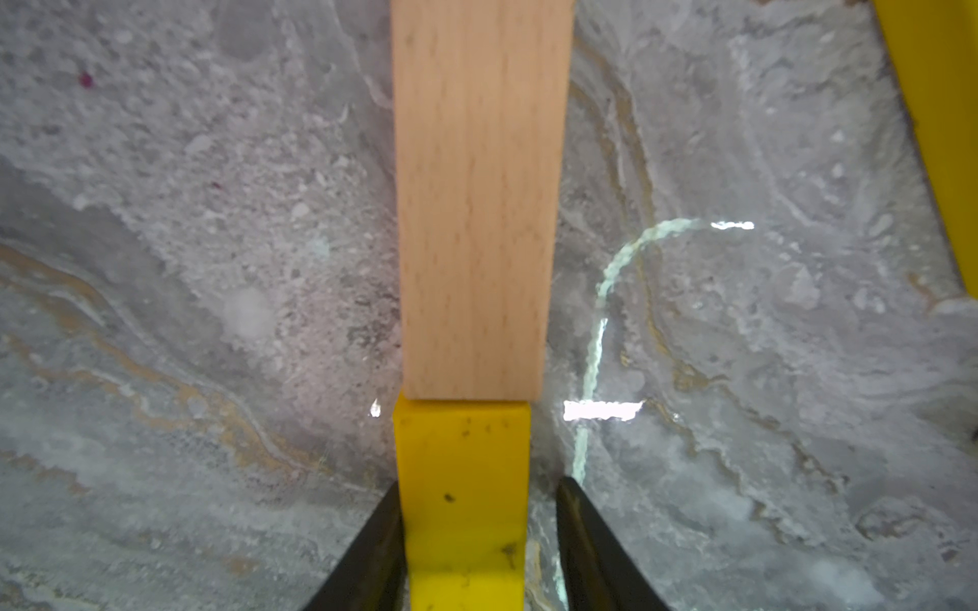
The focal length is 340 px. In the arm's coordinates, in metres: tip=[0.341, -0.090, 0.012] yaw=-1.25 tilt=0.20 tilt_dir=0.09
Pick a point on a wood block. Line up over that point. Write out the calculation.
Wood block: at (480, 56)
Going straight down, the gripper lands at: (485, 493)
Gap right in the picture: about -0.001 m
Gap up in the picture: about 0.094 m
Picture right, in the arm's axes = (cos(yaw), sin(yaw)) = (cos(-1.25), sin(-1.25)) = (0.315, -0.949)
Picture up, in the arm's axes = (-sin(yaw), cos(yaw)) = (0.949, 0.315)
Move = gap right * picture right + gap up * picture up = -0.001 * (0.315, -0.949) + 0.094 * (0.949, 0.315) = (0.089, 0.031) m
New position = tip + move = (0.341, -0.090) + (0.089, 0.031) = (0.430, -0.059) m
Distance to move = sqrt(0.089^2 + 0.031^2) = 0.094 m
Lined up before the move (within 0.02 m)? 0.094 >= 0.02, so no
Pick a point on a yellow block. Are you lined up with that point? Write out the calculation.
Yellow block: at (463, 442)
Going straight down, the gripper lands at: (485, 493)
Gap right in the picture: about -0.005 m
Gap up in the picture: about 0.025 m
Picture right, in the arm's axes = (cos(yaw), sin(yaw)) = (cos(-1.25), sin(-1.25)) = (0.315, -0.949)
Picture up, in the arm's axes = (-sin(yaw), cos(yaw)) = (0.949, 0.315)
Move = gap right * picture right + gap up * picture up = -0.005 * (0.315, -0.949) + 0.025 * (0.949, 0.315) = (0.022, 0.013) m
New position = tip + move = (0.341, -0.090) + (0.022, 0.013) = (0.363, -0.077) m
Distance to move = sqrt(0.022^2 + 0.013^2) = 0.026 m
Lined up (within 0.02 m)? 0.026 >= 0.02, so no
